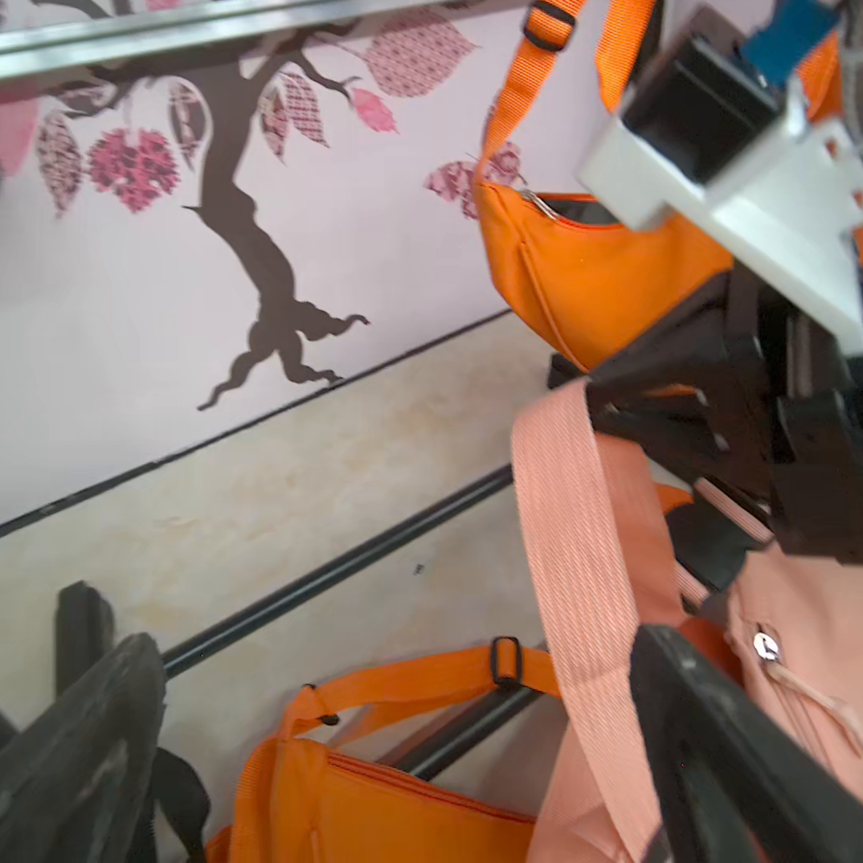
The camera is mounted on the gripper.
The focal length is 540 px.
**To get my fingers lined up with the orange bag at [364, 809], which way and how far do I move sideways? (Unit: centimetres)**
1.4 centimetres to the left to line up with the orange bag at [364, 809].

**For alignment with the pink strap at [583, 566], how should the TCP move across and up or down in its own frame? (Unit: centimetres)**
The alignment correction needed for the pink strap at [583, 566] in the tool frame is 7.7 centimetres to the right and 7.6 centimetres down.

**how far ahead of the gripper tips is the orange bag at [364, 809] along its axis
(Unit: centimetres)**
Still 10.3 centimetres.

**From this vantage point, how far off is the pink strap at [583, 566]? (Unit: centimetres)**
21.4 centimetres from the camera.

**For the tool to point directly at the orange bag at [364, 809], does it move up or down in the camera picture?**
Down from the camera's view.

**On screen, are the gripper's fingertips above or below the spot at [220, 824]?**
The gripper's fingertips appear above the spot at [220, 824] in the camera image.

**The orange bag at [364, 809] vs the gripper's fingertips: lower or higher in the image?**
In the image, the orange bag at [364, 809] appears lower than the gripper's fingertips.

